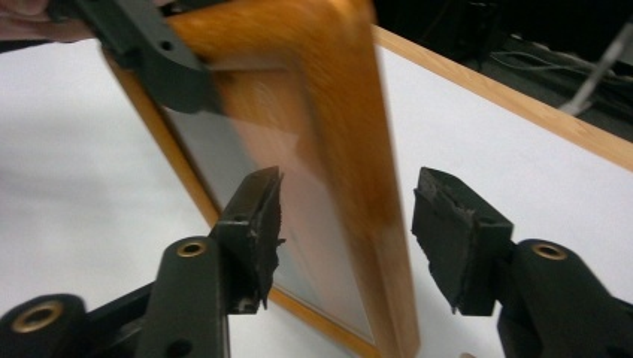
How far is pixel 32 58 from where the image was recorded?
44.7 centimetres

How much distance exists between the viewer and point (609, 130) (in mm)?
1369

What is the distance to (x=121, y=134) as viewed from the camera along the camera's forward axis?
33.9cm

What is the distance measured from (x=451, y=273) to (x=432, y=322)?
158 millimetres

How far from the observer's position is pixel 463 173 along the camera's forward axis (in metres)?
0.307

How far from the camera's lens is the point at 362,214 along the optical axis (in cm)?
9.1

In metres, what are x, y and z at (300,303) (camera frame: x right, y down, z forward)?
(-0.010, 0.080, 0.206)

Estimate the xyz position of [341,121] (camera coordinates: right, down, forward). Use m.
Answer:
(0.006, -0.014, 0.080)

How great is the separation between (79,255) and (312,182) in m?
0.233

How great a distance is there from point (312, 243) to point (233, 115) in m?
0.064

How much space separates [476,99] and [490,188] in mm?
154

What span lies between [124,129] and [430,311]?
341 mm

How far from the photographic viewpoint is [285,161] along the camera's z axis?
110 mm

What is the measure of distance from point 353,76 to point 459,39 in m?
1.674

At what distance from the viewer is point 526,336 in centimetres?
6.2

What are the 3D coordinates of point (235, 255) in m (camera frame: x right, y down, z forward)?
(-0.018, 0.017, 0.071)

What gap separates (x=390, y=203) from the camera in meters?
0.097

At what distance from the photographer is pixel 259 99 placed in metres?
0.095

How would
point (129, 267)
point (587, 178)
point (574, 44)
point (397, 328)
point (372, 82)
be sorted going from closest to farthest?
point (372, 82)
point (397, 328)
point (129, 267)
point (587, 178)
point (574, 44)

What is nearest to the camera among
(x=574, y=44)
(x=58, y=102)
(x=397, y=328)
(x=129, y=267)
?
(x=397, y=328)

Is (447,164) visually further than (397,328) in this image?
Yes

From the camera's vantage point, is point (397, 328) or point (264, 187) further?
point (397, 328)

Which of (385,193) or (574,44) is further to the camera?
(574,44)
